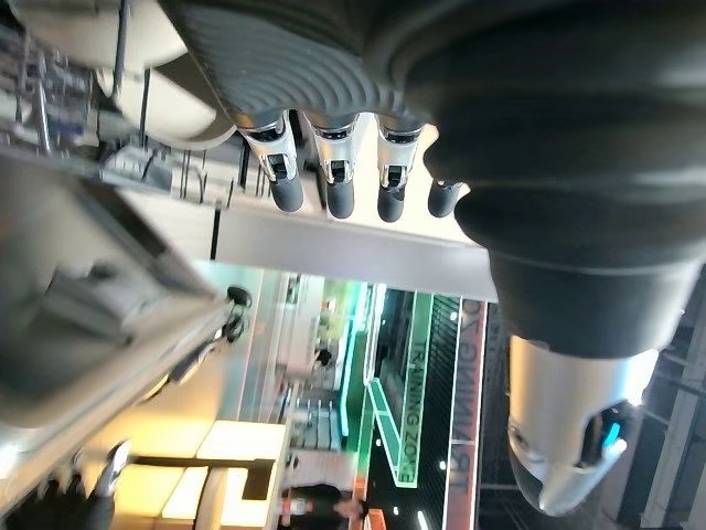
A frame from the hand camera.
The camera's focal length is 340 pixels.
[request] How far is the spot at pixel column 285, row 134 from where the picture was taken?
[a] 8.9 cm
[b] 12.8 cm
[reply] b
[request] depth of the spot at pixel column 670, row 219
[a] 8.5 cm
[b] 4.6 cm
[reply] b
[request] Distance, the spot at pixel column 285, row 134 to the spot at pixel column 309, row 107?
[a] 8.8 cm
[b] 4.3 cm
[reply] b
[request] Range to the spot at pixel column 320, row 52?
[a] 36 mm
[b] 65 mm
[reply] b
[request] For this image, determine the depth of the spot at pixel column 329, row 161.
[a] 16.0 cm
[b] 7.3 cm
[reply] a
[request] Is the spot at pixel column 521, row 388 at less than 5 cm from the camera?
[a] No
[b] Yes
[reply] a
